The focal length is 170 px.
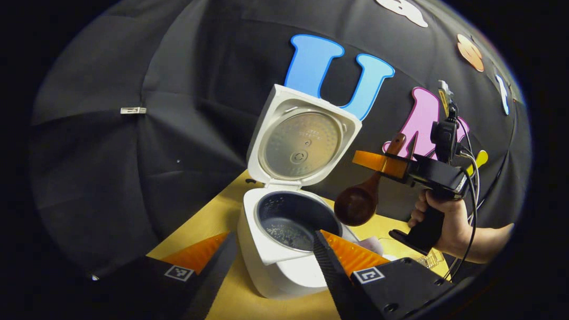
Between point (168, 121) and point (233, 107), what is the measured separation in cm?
25.4

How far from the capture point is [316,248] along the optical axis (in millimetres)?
130

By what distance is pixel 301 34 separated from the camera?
37.7cm

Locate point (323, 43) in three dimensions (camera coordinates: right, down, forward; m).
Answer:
(0.121, -0.394, 0.383)

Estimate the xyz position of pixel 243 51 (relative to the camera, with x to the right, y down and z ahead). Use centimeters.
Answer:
(-12.8, -40.0, 43.1)

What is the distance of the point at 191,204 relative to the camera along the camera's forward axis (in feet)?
2.221

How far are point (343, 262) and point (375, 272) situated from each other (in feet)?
0.092

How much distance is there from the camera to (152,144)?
0.487m

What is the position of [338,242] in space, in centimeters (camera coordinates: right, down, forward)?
(4.4, 7.5, 11.7)

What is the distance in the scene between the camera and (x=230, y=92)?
1.686 feet

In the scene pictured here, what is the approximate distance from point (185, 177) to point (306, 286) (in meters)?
0.660

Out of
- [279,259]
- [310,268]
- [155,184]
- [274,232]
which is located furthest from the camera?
[155,184]

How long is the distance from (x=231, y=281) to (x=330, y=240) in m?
0.274

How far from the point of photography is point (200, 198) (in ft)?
2.302

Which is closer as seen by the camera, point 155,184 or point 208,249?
point 208,249

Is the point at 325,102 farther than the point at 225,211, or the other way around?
the point at 225,211

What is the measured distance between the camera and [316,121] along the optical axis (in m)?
0.339

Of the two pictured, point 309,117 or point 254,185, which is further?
point 254,185

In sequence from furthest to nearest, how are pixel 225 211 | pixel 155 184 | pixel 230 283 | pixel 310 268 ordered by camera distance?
pixel 155 184 > pixel 225 211 > pixel 230 283 > pixel 310 268

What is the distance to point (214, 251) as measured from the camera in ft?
0.328

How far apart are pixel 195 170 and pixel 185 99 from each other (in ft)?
1.113

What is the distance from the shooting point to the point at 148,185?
0.510 m

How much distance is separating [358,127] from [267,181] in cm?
26.5
